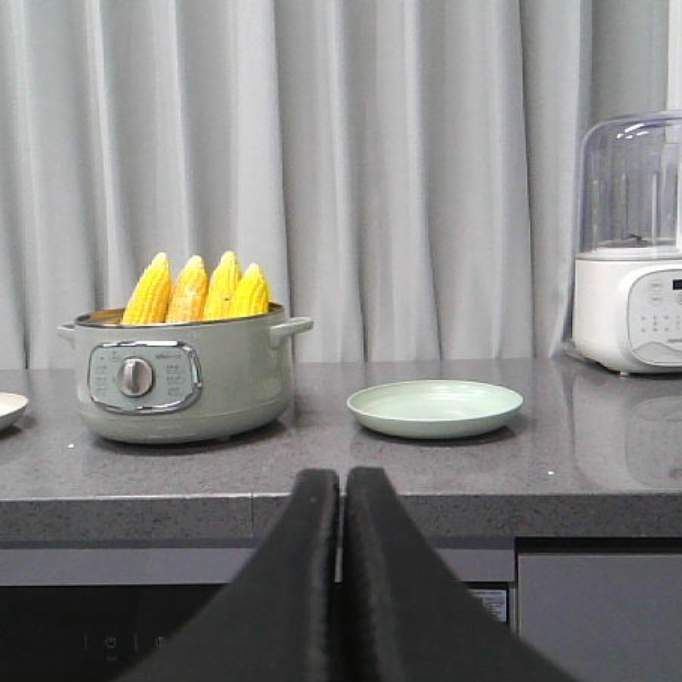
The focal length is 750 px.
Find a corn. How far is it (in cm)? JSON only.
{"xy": [149, 301], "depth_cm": 90.7}
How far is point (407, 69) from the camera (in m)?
1.185
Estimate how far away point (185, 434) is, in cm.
77.0
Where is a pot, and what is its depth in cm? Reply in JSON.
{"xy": [209, 379], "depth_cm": 76.3}
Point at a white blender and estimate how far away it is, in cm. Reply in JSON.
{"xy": [655, 289], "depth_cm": 101.1}
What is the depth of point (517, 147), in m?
1.204
